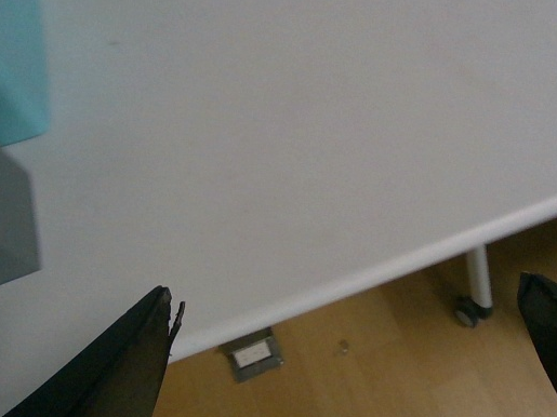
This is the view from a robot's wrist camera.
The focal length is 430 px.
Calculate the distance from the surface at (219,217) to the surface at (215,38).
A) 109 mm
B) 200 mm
B) 200 mm
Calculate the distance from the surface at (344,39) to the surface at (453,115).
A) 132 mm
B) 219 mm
A) 132 mm
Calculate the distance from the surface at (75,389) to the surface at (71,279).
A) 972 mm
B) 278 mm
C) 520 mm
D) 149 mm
B) 278 mm
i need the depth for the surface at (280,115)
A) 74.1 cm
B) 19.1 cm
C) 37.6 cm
C) 37.6 cm
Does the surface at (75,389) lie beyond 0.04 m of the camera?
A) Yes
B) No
A) Yes
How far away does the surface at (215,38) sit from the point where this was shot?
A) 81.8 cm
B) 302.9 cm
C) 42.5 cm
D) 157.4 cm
C) 42.5 cm
